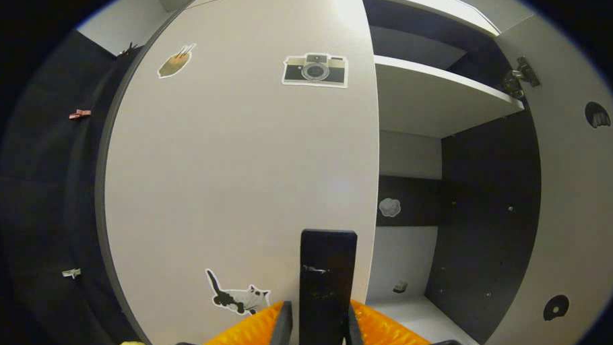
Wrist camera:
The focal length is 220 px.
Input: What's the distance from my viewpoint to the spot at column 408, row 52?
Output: approx. 34.7 cm
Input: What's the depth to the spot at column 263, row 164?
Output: approx. 15.0 cm
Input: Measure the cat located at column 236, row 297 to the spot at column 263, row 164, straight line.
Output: approx. 12.3 cm
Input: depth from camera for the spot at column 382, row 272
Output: approx. 42.3 cm
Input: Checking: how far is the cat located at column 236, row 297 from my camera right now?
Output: approx. 14.0 cm
